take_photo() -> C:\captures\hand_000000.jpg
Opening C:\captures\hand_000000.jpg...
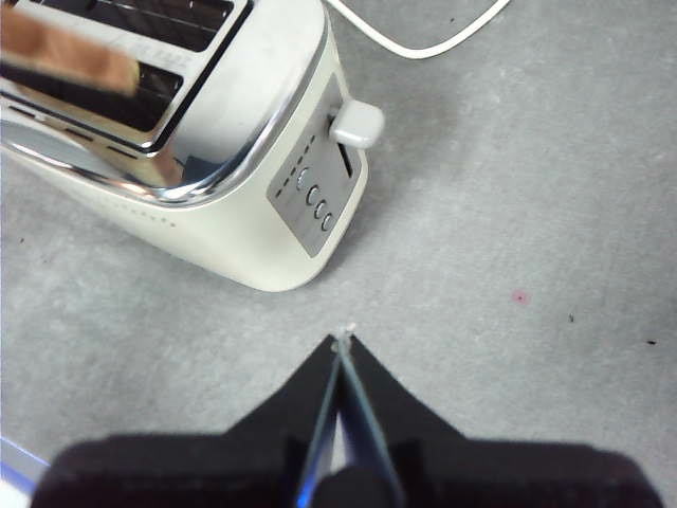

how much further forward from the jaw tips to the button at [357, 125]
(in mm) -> 183
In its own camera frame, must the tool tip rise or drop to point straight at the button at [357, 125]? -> up
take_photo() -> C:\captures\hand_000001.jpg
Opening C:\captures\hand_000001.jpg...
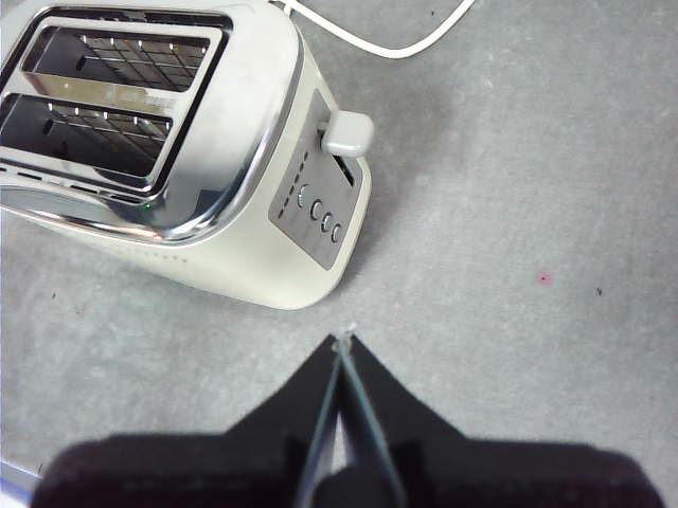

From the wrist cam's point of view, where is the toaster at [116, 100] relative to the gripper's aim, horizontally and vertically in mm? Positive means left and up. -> [135, 53]
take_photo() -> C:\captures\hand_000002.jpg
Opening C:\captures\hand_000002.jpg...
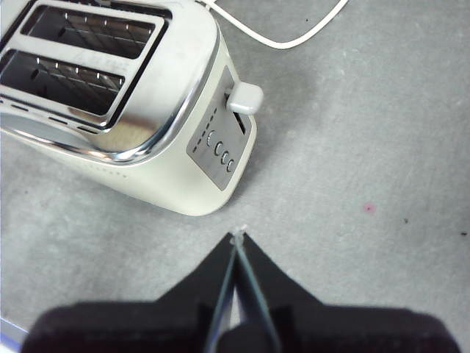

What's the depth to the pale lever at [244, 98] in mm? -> 284
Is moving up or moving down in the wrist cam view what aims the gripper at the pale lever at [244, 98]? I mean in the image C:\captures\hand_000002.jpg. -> up
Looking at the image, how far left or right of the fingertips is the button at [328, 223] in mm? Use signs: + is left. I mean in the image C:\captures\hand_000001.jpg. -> 14
